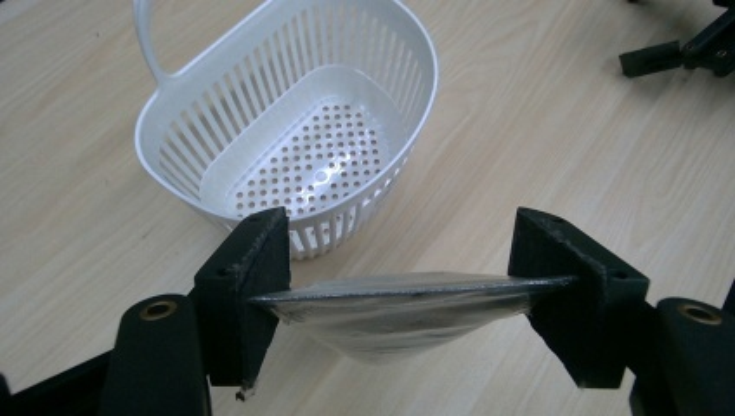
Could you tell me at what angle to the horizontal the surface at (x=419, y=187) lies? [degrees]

0

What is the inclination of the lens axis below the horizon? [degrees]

69

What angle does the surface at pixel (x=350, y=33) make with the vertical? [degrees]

5

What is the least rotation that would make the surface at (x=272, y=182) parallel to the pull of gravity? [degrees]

88

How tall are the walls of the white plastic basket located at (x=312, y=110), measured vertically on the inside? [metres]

0.099

